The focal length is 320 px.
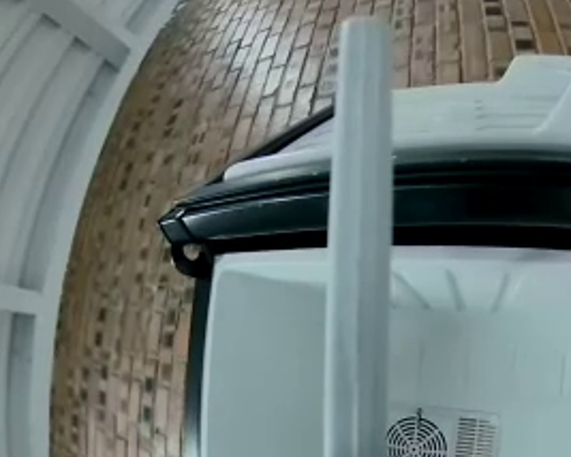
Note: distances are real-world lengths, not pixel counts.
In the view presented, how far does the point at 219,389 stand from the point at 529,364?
13.39 inches

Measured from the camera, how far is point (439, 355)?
1.117 ft

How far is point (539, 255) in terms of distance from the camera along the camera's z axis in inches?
6.16

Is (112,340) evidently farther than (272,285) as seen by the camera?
Yes

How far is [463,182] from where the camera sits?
0.517 feet

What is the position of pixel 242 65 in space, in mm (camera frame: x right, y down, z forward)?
(-152, -544, 1126)

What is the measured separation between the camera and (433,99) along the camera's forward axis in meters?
0.393

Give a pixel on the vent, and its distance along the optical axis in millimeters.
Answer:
(439, 449), 291 millimeters

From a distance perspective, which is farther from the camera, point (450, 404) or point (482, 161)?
point (450, 404)

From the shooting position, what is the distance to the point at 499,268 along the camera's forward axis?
0.561 feet

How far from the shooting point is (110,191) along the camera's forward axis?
129.2 centimetres

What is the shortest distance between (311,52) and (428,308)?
2.865 ft

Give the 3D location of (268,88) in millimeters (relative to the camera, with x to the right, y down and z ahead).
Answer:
(-58, -408, 994)

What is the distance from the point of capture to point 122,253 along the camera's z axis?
107.6 centimetres

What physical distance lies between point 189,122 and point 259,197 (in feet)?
3.363

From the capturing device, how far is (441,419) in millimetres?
306

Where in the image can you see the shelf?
(360, 387)

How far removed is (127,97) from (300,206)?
1.711 meters
